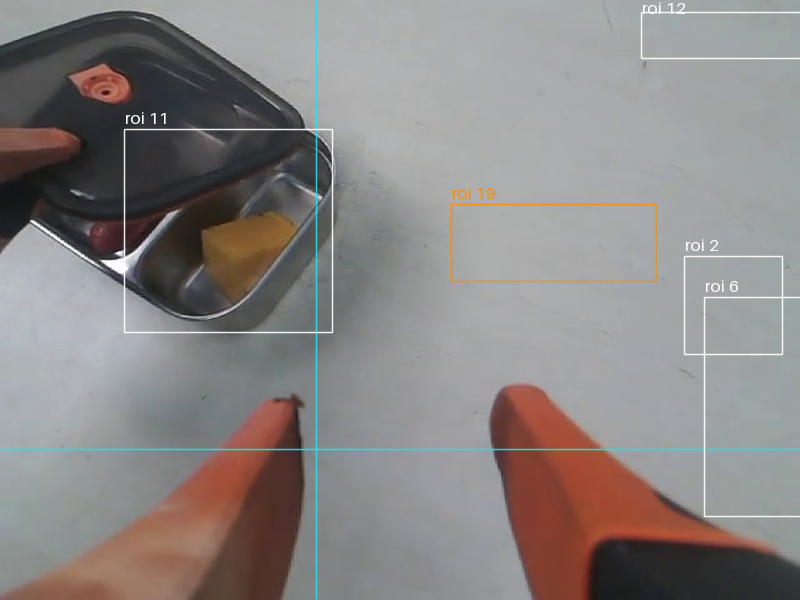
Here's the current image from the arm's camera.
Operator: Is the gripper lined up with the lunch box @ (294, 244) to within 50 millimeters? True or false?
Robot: false
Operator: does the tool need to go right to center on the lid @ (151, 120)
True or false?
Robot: false
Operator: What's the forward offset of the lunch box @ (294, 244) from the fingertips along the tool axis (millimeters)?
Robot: About 263 millimeters, forward only.
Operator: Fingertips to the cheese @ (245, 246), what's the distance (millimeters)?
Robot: Around 310 millimeters, I'd say.
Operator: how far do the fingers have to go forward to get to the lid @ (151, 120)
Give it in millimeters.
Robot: 208 millimeters more.
